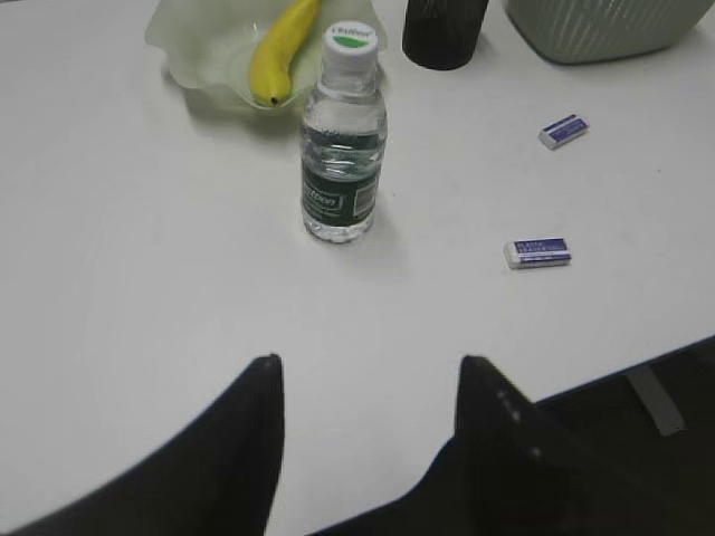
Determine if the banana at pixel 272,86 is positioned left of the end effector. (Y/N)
Y
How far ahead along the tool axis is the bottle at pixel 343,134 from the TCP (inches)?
Approx. 9.6 in
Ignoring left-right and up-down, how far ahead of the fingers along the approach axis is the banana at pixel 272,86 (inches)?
Approx. 14.3 in
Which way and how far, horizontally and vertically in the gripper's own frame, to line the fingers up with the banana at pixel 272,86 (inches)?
Left 2.9 in and up 1.4 in
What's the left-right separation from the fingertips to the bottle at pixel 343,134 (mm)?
Left 13 mm
